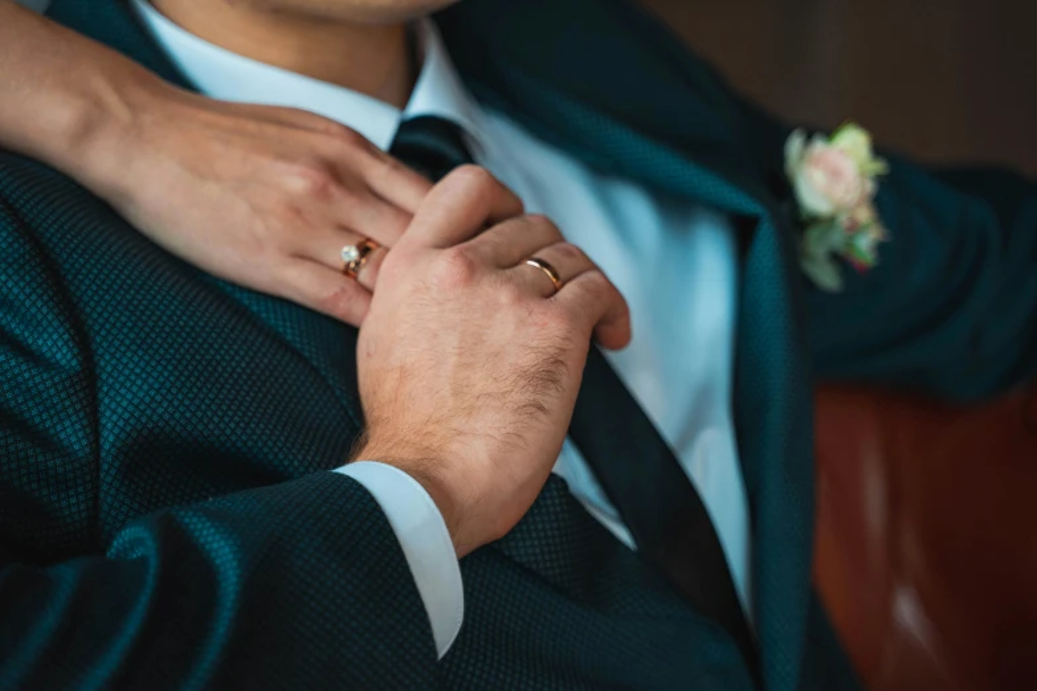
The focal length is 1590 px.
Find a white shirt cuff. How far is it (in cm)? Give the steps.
Location: (419, 544)
Opposite edges: (380, 463), (460, 630)
Span in the image = sqrt((460 - 380)**2 + (630 - 463)**2) = 185 px
Physical span ~ 6.9 cm
Distance = focal length * physical span / span in the image = 1590 * 6.9 / 185 = 59.3 cm
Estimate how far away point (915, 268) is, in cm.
96.9
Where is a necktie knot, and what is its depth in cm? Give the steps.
Location: (431, 146)
Opposite edges: (394, 139), (472, 156)
Span in the image = sqrt((472 - 394)**2 + (156 - 139)**2) = 80 px
Physical span ~ 3.8 cm
Distance = focal length * physical span / span in the image = 1590 * 3.8 / 80 = 75.5 cm
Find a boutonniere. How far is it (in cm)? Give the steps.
Location: (836, 201)
Opposite edges: (836, 130), (840, 289)
Span in the image = sqrt((840 - 836)**2 + (289 - 130)**2) = 159 px
Physical span ~ 9.0 cm
Distance = focal length * physical span / span in the image = 1590 * 9.0 / 159 = 90.0 cm
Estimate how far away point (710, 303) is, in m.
0.839
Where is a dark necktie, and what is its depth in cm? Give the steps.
Location: (621, 446)
Opposite edges: (415, 121), (756, 677)
Span in the image = sqrt((756 - 415)**2 + (677 - 121)**2) = 652 px
Physical span ~ 29.3 cm
Distance = focal length * physical span / span in the image = 1590 * 29.3 / 652 = 71.5 cm
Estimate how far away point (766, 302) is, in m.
0.794
